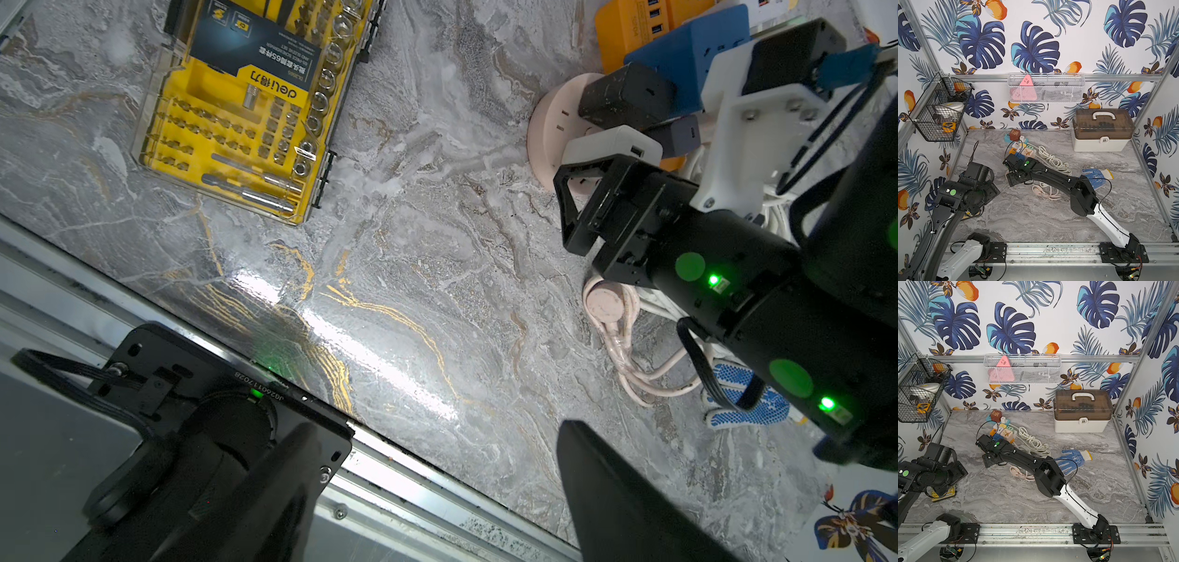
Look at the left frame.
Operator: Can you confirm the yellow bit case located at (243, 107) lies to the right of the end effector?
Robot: nope
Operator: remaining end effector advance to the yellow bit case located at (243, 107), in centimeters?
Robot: around 17.6cm
